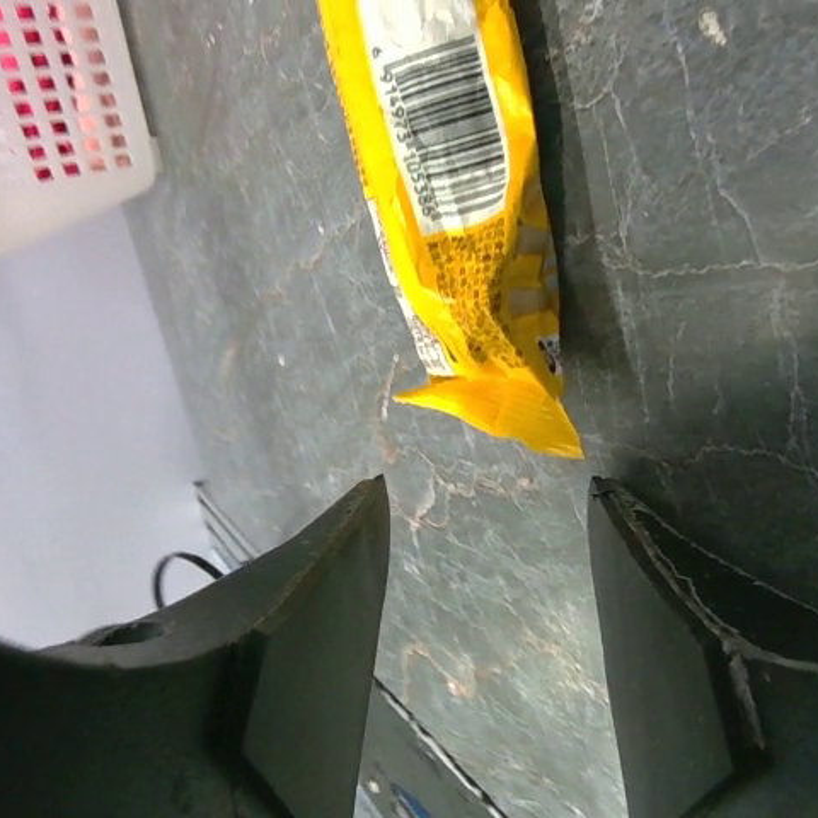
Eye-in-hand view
Prompt: In which lateral direction, left or right, does the yellow candy bag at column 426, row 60 sit relative to the gripper?
Response: In the photo, the yellow candy bag is found to the left of the gripper.

Prompt: Along the direction of approach, how far does the yellow candy bag lie ahead of the tips, in centimeters?
Response: The yellow candy bag lies ahead of the gripper tips, along the gripper axis, by 4.5cm.

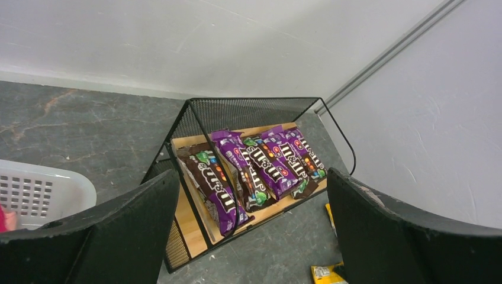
Prompt: Along the direction of approach, how far does the dark candy bag at column 253, row 192 lie ahead of the tips, in centimeters?
Response: The dark candy bag at column 253, row 192 lies ahead of the gripper tips, along the gripper axis, by 9.3cm.

